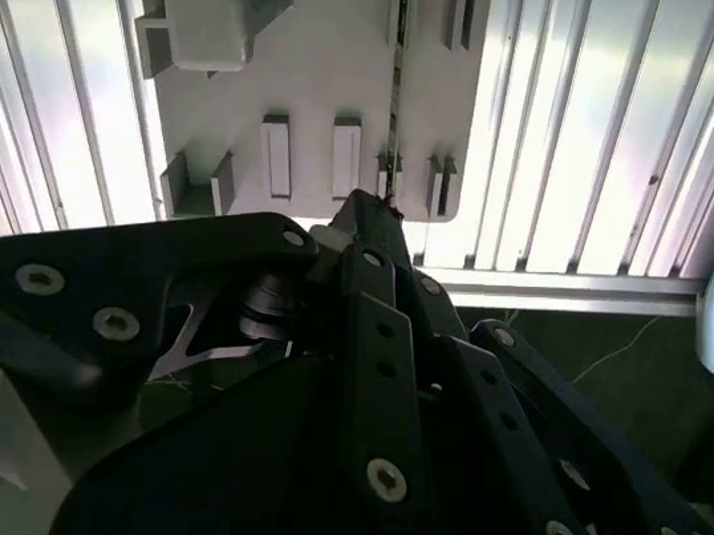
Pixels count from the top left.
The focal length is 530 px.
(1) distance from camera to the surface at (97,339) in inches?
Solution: 3in
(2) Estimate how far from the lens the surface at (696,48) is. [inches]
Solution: 13in
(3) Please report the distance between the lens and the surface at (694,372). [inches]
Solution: 62in
